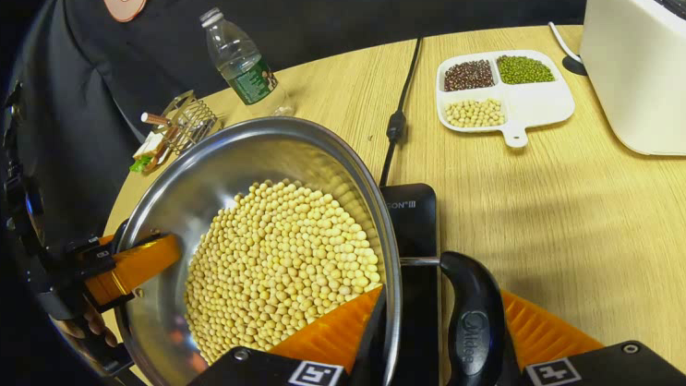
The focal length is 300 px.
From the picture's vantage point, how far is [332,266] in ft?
0.610

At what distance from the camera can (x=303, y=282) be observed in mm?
190

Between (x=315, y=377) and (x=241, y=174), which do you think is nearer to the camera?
(x=315, y=377)

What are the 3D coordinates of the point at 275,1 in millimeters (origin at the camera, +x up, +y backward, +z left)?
(335, -378, 138)

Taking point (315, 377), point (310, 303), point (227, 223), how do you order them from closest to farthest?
1. point (315, 377)
2. point (310, 303)
3. point (227, 223)

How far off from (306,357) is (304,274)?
4.11 inches

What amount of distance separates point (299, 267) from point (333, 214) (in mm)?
48

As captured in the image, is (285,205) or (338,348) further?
(285,205)

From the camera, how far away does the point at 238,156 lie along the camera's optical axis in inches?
9.26

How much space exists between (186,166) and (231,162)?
47 mm

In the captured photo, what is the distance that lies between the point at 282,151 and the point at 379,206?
11.2 cm

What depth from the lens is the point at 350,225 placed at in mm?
197

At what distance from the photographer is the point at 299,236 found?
0.685 ft

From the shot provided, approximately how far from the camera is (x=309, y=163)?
0.683 ft

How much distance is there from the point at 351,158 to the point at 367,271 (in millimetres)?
77

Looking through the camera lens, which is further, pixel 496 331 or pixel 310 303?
pixel 310 303

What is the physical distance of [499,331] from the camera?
0.277ft

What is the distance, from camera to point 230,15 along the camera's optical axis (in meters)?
0.407

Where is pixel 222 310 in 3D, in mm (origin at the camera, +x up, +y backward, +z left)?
(-105, -206, 103)

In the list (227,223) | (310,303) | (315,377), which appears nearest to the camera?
(315,377)

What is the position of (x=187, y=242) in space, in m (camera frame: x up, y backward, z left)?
(-0.056, -0.255, 0.154)

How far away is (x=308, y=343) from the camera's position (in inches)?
3.81

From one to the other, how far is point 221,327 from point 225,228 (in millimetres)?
95
